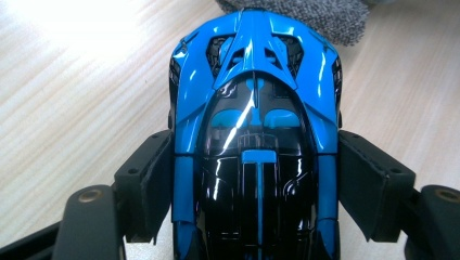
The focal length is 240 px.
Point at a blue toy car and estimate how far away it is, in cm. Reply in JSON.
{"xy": [256, 69], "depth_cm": 8.5}
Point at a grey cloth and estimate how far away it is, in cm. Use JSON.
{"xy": [335, 17], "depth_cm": 14.8}
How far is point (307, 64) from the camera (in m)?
0.09
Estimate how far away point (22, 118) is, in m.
0.14
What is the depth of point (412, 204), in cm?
6.2
